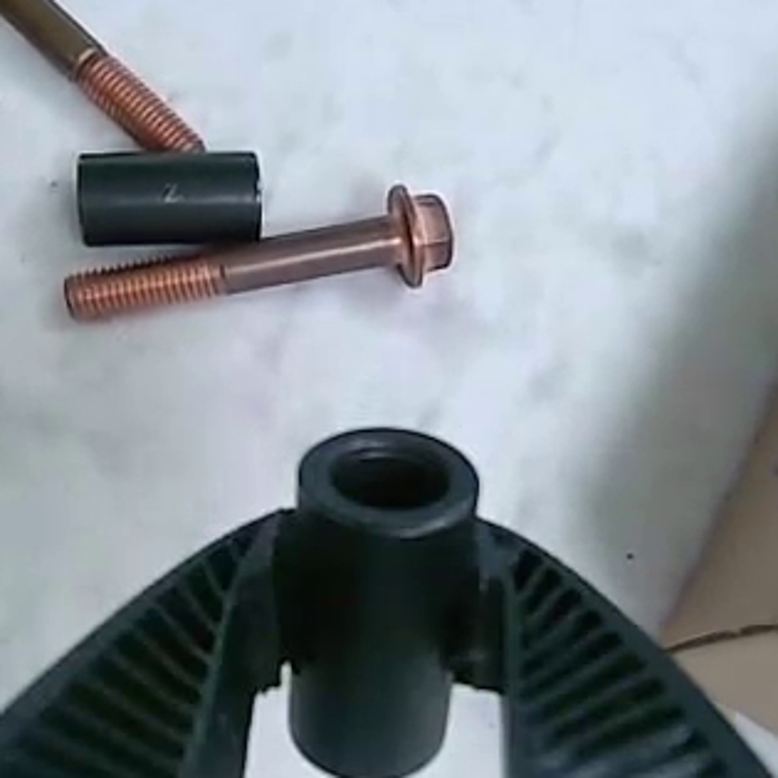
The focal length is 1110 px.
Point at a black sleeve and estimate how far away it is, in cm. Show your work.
Position in the image: (381, 670)
Edges: (280, 605), (482, 605)
Size in pixels = 482 - 280 = 202 px
Physical size: about 2.3 cm
Distance from the camera = focal length * physical size / size in pixels = 1110 * 2.3 / 202 = 12.6 cm
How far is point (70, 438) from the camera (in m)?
0.20
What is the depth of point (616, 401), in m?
0.22
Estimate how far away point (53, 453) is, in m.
0.20
